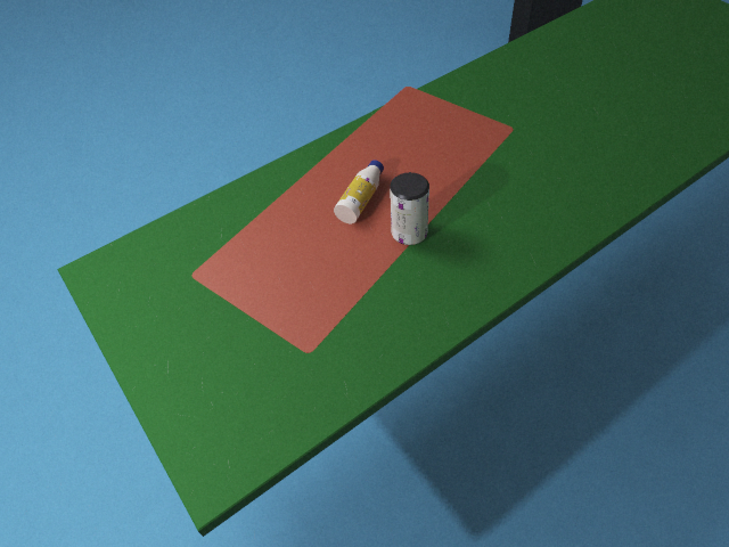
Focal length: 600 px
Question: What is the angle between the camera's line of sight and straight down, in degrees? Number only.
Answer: 38

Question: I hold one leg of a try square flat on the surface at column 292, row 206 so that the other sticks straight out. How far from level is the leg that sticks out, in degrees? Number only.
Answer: 90

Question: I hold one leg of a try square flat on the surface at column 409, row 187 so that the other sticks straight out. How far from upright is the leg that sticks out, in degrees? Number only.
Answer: 0

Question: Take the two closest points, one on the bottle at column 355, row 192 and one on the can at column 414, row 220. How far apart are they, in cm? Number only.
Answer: 6.2

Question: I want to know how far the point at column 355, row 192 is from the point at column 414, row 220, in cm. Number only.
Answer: 14.2

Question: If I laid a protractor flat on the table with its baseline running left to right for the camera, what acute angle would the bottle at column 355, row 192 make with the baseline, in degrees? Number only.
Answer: 65

